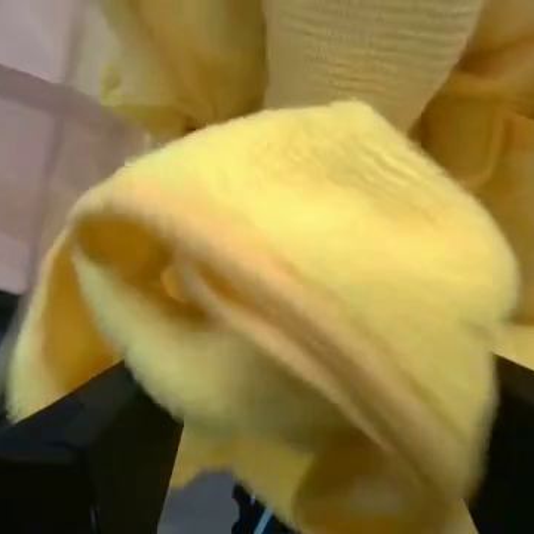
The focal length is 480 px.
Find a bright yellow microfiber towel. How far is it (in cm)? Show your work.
Pixel: (279, 264)
Endpoints: (73, 214), (491, 381)
Size in the image = sqrt((491 - 73)^2 + (381 - 214)^2) = 450 px
True size: about 7.1 cm
Depth = focal length * true size / size in the image = 480 * 7.1 / 450 = 7.6 cm
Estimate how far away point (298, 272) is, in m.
0.069
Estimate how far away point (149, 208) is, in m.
0.072
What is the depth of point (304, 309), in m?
0.068
